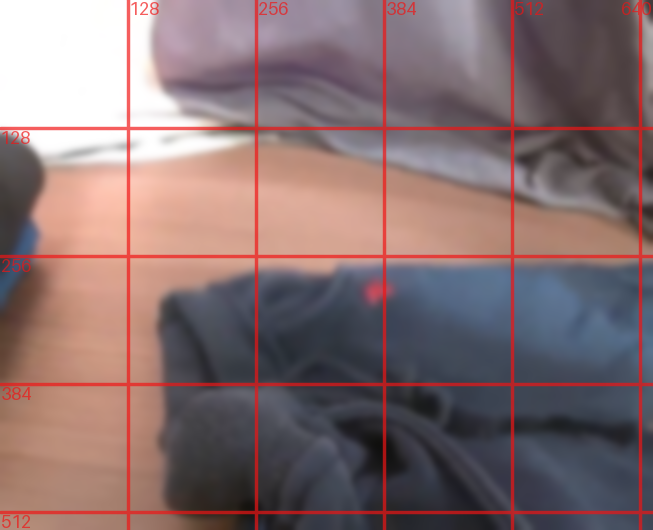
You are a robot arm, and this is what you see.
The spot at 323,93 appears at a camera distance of 18.9 in.
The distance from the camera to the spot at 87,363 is 10.2 in.
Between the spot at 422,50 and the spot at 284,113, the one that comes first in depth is the spot at 422,50.
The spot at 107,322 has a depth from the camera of 11.2 in.
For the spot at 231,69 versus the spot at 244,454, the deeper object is the spot at 231,69.
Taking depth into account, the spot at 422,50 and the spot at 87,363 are 13.7 in apart.
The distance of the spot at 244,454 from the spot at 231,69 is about 15.9 in.
